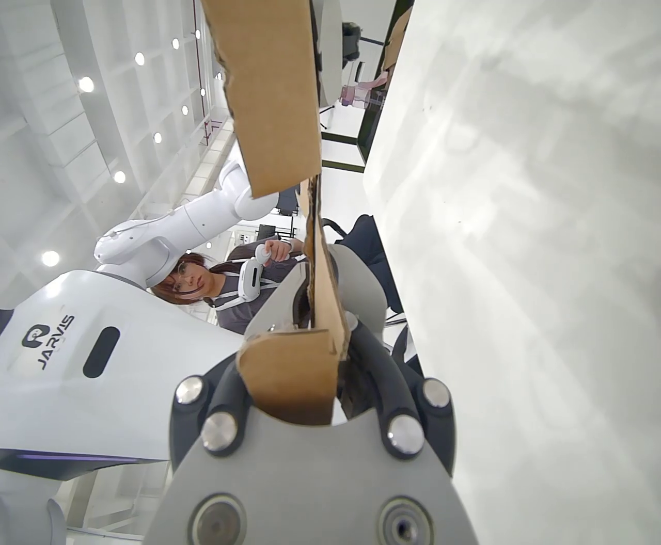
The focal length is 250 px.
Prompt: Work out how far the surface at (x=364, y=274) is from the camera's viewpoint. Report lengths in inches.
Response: 4.6 in.

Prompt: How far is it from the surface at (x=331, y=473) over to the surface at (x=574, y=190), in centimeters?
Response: 24.2 cm.

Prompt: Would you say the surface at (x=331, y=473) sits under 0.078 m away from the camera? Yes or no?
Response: Yes.

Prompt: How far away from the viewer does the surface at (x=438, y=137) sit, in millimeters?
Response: 348 mm.

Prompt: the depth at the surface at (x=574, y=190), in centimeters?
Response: 16.8 cm.

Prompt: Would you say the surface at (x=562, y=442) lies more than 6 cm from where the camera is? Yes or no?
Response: Yes.

